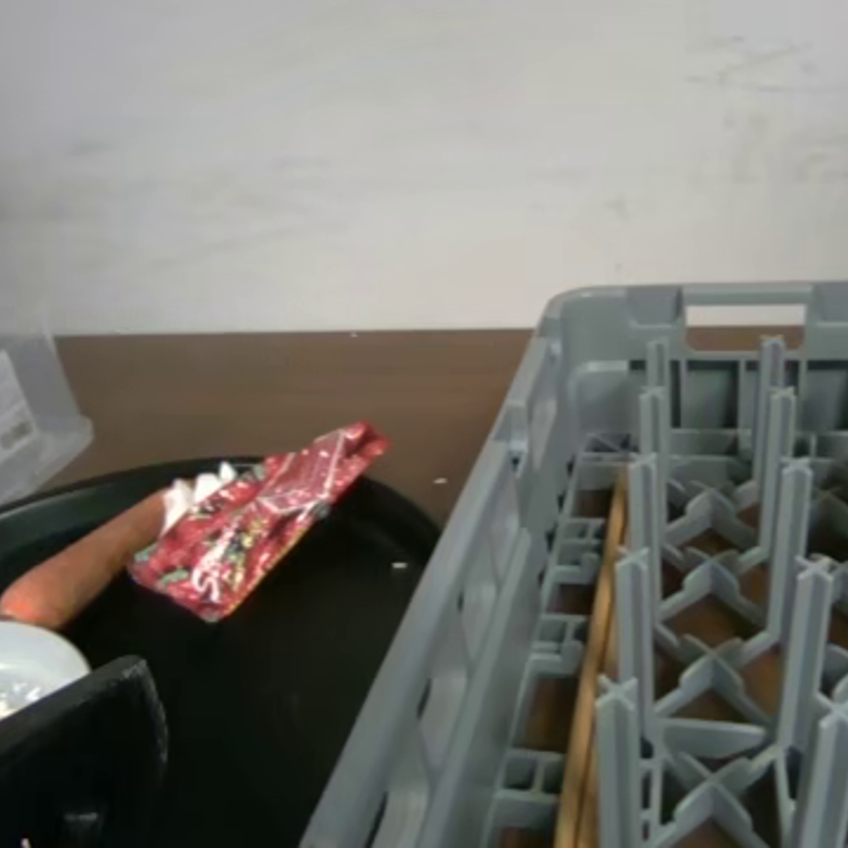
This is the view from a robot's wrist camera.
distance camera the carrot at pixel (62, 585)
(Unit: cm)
36.0

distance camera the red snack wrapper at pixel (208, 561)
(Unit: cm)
36.7

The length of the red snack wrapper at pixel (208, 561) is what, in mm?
120

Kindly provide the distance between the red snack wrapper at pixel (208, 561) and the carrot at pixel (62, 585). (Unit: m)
0.068

